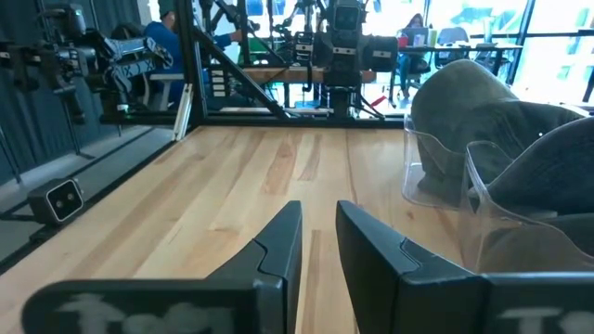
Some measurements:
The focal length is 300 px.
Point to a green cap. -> column 465, row 102
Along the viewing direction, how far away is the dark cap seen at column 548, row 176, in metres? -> 0.22 meters
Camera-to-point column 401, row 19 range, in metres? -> 3.48 meters
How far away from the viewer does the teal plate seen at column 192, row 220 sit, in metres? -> not found
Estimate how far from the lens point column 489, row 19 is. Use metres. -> 3.44 meters
